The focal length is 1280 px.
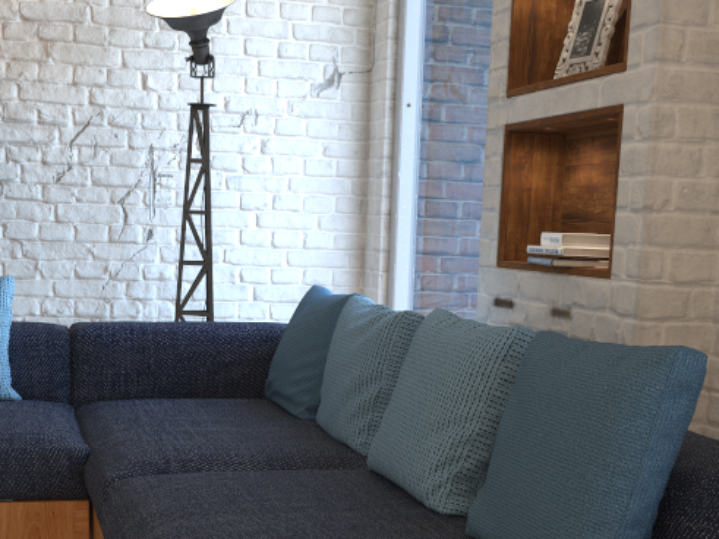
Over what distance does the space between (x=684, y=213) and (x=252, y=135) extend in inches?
111

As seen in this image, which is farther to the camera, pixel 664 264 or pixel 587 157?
pixel 587 157

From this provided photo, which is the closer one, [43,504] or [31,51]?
[43,504]

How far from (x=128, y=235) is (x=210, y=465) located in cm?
224

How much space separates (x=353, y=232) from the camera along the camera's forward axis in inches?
213

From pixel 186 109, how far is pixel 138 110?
19 cm

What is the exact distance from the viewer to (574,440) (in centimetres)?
199

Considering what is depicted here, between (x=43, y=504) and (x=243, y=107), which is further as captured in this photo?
(x=243, y=107)

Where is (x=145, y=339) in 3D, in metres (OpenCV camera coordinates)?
(-0.70, 0.23, 4.18)

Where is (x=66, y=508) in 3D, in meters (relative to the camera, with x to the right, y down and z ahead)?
(-0.78, 0.64, 3.36)

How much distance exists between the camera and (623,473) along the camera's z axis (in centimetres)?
189

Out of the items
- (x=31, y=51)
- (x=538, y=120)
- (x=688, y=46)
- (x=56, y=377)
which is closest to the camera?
(x=688, y=46)

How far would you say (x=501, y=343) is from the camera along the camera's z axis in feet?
8.31

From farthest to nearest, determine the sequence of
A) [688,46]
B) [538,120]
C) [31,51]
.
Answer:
[31,51] → [538,120] → [688,46]

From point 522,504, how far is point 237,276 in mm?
3307

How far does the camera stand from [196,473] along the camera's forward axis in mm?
2873

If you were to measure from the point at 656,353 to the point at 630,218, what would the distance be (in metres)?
0.87

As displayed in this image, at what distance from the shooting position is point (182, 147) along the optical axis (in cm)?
520

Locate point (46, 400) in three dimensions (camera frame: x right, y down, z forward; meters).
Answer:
(-1.01, 0.42, 4.10)

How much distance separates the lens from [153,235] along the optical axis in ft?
17.0

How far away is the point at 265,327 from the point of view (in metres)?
4.33

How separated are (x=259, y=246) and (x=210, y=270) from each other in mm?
508

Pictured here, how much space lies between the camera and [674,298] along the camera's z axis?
2724mm
